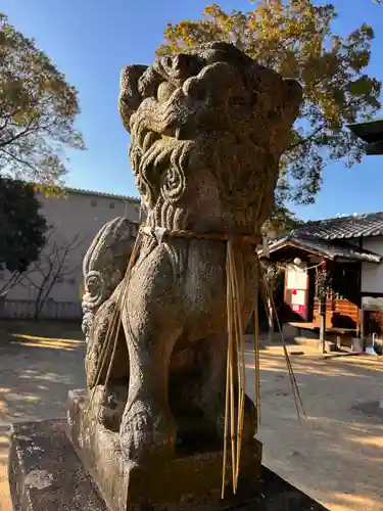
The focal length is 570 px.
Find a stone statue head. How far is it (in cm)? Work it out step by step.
Position in the image: (207, 136)
Edge pixels: (203, 46), (211, 226)
Size in the image = √((211 - 203)² + (226 - 46)²) = 180 px
Physical size ≈ 33.5 cm
Depth = focal length · physical size / size in the image = 570 · 33.5 / 180 = 106.1 cm
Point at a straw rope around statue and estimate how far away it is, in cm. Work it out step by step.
Position in the image: (232, 341)
Edge pixels: (171, 231), (236, 489)
Size in the image = √((236 - 171)² + (489 - 231)²) = 266 px
Physical size ≈ 48.7 cm
Depth = focal length · physical size / size in the image = 570 · 48.7 / 266 = 104.4 cm
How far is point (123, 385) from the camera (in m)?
1.21
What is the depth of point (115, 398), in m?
1.18
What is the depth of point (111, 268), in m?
1.28
